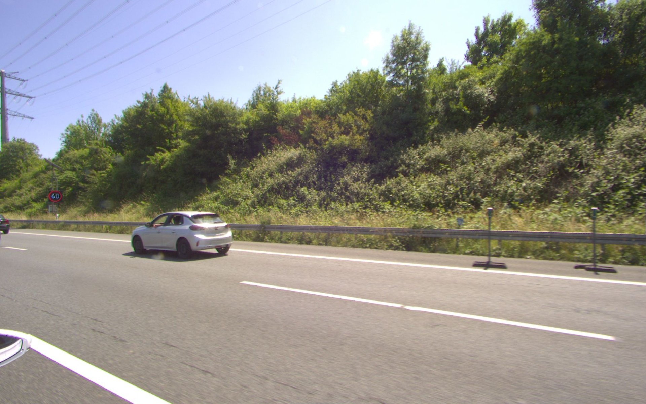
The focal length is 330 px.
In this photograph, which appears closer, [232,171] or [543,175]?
[543,175]

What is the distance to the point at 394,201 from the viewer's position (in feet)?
55.1

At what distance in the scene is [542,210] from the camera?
1264cm

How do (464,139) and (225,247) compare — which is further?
(464,139)

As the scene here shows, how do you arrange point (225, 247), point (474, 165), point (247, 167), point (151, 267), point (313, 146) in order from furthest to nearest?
point (247, 167) > point (313, 146) > point (474, 165) > point (225, 247) > point (151, 267)

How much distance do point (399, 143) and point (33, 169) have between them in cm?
6627

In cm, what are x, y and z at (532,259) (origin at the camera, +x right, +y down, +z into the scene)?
(639, 150, 1008)

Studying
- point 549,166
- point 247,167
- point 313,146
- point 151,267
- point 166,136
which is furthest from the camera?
point 166,136

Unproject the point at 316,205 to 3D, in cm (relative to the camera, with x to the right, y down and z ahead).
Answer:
(-39, -13, 1802)

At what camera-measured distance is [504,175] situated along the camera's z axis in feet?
50.6

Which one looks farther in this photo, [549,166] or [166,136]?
[166,136]

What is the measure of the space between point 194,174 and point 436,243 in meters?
23.9

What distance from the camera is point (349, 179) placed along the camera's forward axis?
1869 cm

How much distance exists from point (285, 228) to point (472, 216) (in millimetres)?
8166

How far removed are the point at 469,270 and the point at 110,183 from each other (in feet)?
126

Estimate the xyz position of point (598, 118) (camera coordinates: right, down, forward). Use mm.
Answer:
(13580, -4276, 16288)

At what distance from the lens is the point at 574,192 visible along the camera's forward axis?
43.7 feet

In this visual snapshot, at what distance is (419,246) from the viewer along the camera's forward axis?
477 inches

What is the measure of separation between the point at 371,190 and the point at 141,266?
13.3m

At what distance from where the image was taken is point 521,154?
15399mm

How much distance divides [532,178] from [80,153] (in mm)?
48824

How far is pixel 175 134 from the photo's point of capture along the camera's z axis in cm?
3380

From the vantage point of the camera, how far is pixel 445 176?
57.1 feet
